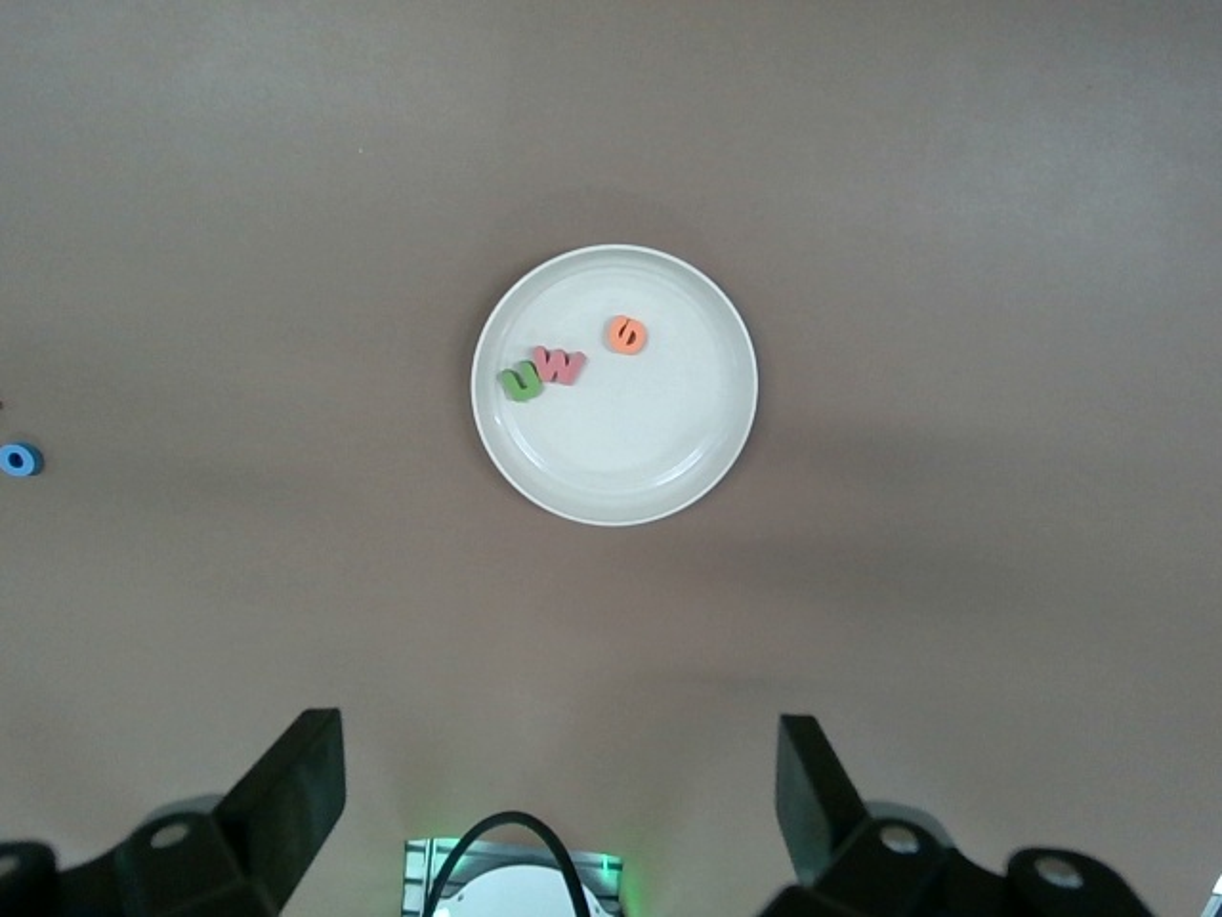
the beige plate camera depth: 55.1 cm.
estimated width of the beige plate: 19.9 cm.
